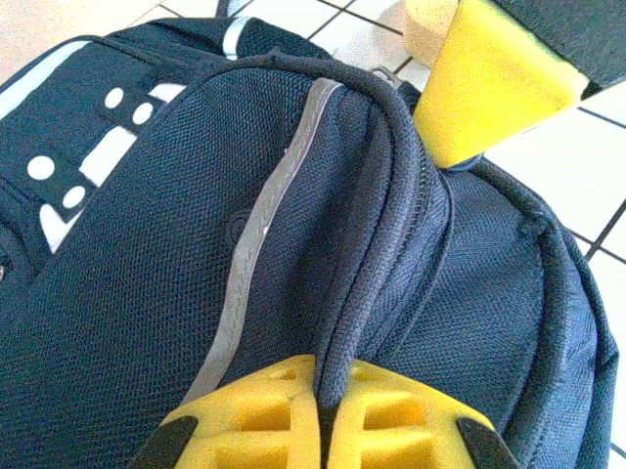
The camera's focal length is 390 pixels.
The camera is separated from the fabric ridge located at (377, 225) by 7.9 cm.
The surface at (187, 293) appears at a camera distance of 12.8 cm.
From the viewpoint, the surface at (15, 190) is farther than the surface at (180, 332) by approximately 10.8 cm.
Looking through the camera, the surface at (608, 33) is about 7.4 cm away.
Of the two, the surface at (313, 39) and the surface at (260, 293), the one nearest the camera is the surface at (260, 293).
The depth at the surface at (533, 112) is 8.5 cm.
